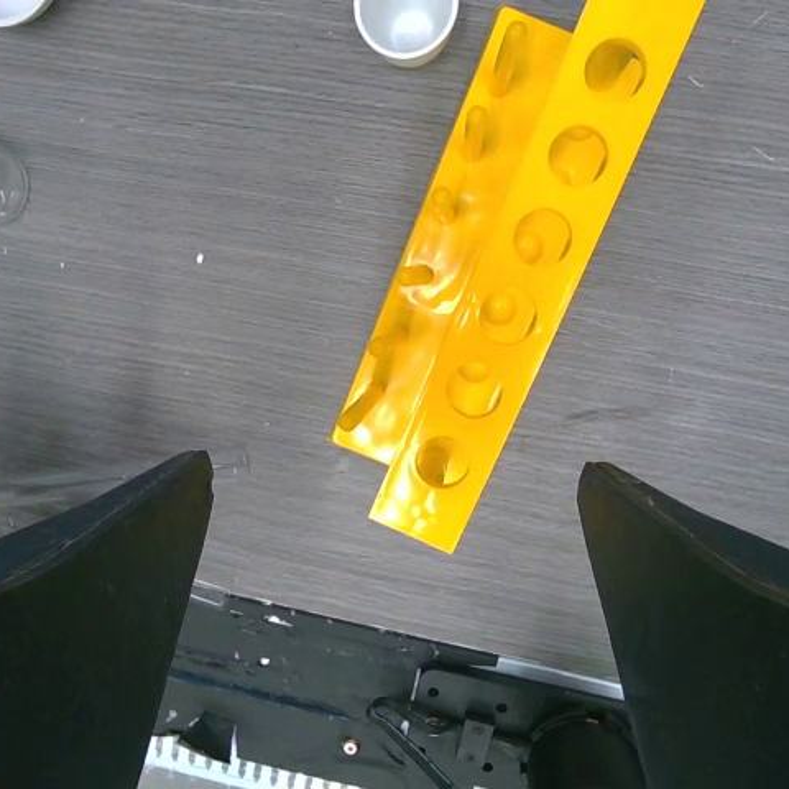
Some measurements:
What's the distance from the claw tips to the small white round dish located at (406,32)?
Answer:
roughly 0.256 m
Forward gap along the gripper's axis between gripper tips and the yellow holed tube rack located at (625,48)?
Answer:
roughly 0.159 m
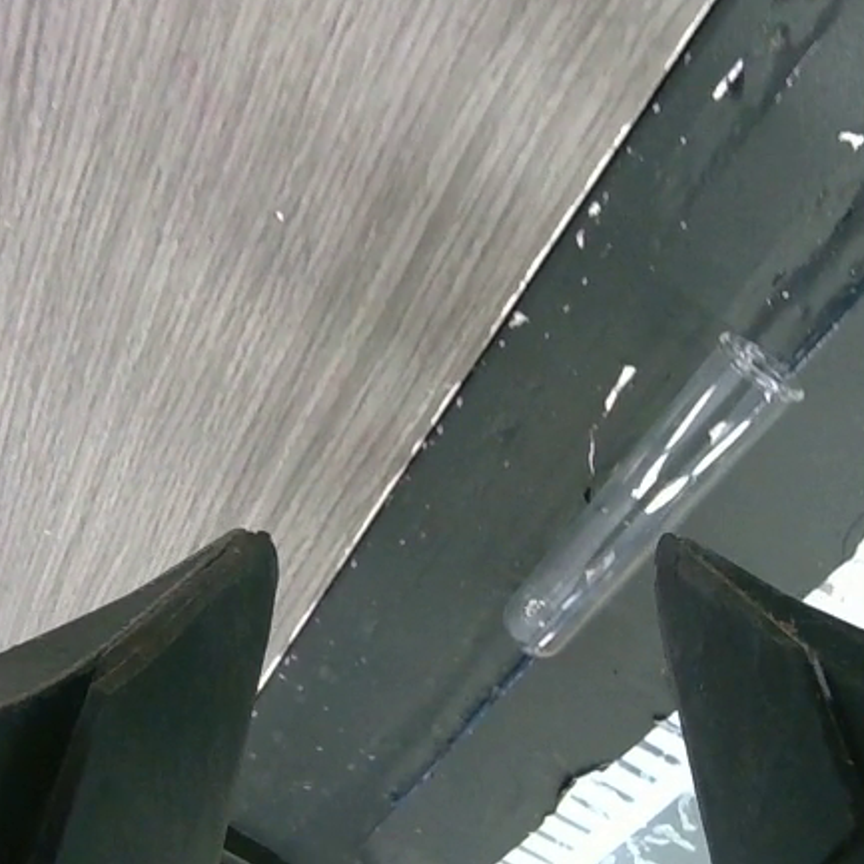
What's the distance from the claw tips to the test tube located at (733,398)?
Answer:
roughly 0.080 m
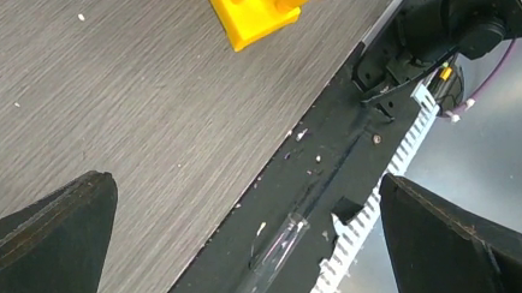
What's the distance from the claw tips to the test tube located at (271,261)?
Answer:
roughly 0.273 m
